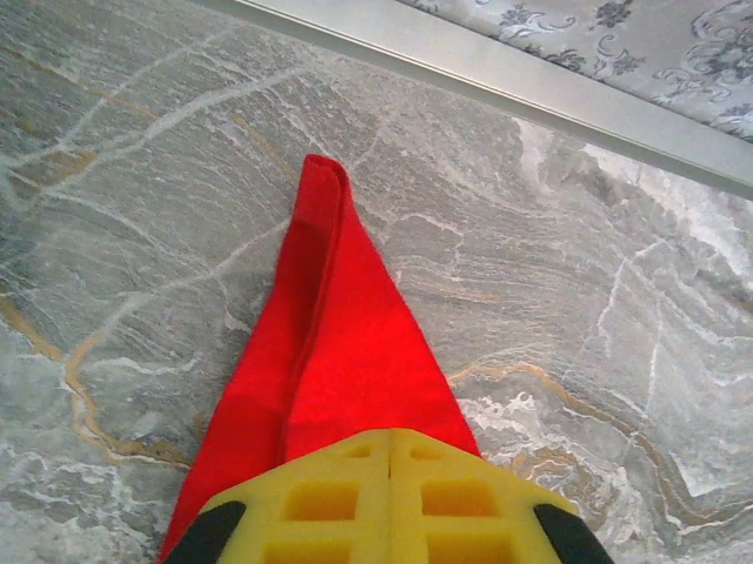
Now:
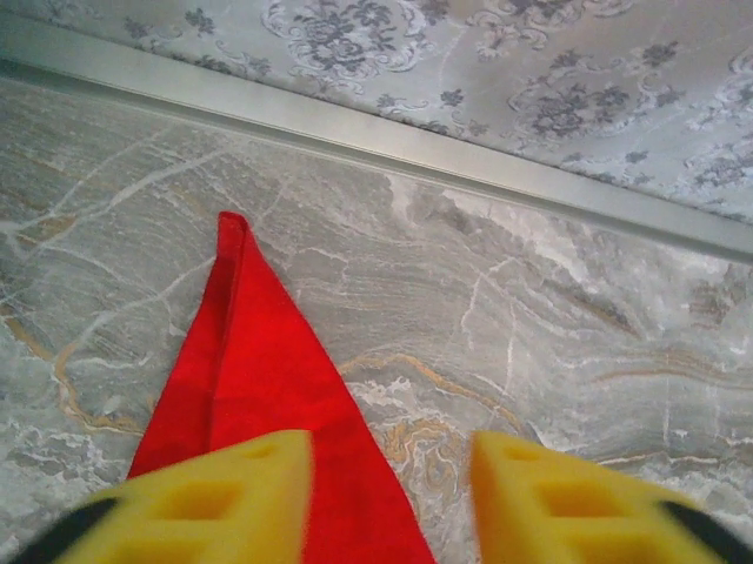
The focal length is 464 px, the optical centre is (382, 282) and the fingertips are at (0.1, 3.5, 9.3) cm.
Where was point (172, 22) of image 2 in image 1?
out of view
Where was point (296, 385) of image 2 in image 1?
[396, 404]
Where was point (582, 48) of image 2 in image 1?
out of view
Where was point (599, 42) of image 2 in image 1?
out of view
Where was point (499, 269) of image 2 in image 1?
[646, 254]
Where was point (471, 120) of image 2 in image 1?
[623, 50]
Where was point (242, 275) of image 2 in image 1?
[338, 246]
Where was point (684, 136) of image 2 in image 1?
out of view
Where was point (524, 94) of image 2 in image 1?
[724, 10]
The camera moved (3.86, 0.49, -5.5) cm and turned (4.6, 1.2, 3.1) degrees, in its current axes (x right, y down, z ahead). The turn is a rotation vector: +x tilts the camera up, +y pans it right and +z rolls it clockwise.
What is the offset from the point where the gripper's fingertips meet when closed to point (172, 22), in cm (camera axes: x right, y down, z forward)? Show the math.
Same point in image 1: out of view, so can't triangulate
Estimated depth ≈ 19.1 cm
Right of the camera ≈ -8.8 cm
Down from the camera ≈ -10.9 cm
Offset = (right, down, depth) - fingertips = (-8.8, -10.9, 19.1) - (0.1, 3.5, 9.3) = (-8.9, -14.4, 9.8) cm
Is that point where the fingertips would close? no
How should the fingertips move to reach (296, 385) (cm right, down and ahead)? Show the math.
Same point in image 1: (396, 404)
Lens distortion: small
Corrected for the turn = (396, 404) rotated by (-4.6, -1.2, -3.1) degrees = (394, 444)
Disparity in x = 394 - 296 = 98 px
Pixels from centre = 394 - 382 = 12 px
Depth = (focal length * move right - pixels from centre * move ahead) / disparity = (464 * 3.86 - 12 * (-5.5)) / 98 = (1791.04 - (-66)) / 98 = 1857.04 / 98 = 18.9 cm
Right of the camera = (x - centre x) * depth / focal length = (296 - 382) * 18.9 / 464 = -3.5 cm
Down from the camera = (y - centre y) * depth / focal length = (385 - 282) * 18.9 / 464 = 4.2 cm
Offset = (right, down, depth) - fingertips = (-3.5, 4.2, 18.9) - (0.1, 3.5, 9.3) = (-3.6, 0.7, 9.6) cm
Is that point where the fingertips would close? no
